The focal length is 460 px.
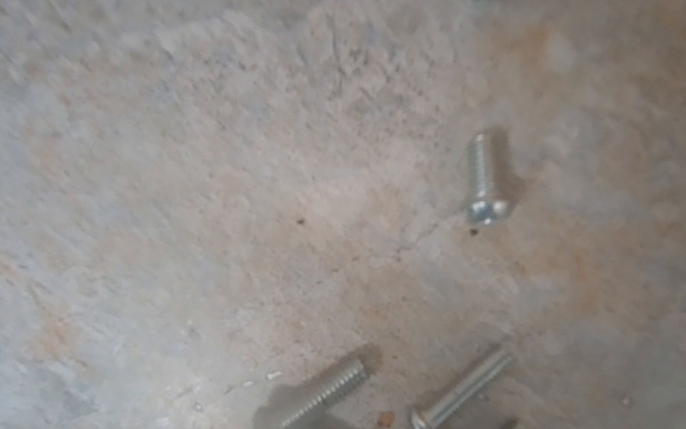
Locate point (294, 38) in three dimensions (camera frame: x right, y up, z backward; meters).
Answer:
(-0.008, 0.028, -0.090)

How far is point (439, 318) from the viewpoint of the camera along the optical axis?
86 millimetres

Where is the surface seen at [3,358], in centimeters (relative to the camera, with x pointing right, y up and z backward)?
(-7.0, -2.9, -10.0)

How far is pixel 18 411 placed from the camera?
0.099 meters

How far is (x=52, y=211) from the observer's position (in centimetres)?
9.8

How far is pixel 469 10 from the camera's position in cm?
8.6

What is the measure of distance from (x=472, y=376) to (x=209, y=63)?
7.3 centimetres

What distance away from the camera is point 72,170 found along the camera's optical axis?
0.097 metres

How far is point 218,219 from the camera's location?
3.64 inches

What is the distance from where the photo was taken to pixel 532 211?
0.083 metres

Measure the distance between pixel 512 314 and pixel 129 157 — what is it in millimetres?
79

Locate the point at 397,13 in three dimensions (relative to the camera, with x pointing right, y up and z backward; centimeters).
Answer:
(1.0, 3.2, -8.7)

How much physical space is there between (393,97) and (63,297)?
7.5 centimetres

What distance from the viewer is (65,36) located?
3.83 inches

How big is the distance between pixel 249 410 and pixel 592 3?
9.5 cm

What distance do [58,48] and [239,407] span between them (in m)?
0.072

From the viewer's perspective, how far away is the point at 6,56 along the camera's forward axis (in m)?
0.099

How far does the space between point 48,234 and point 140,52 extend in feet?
0.125
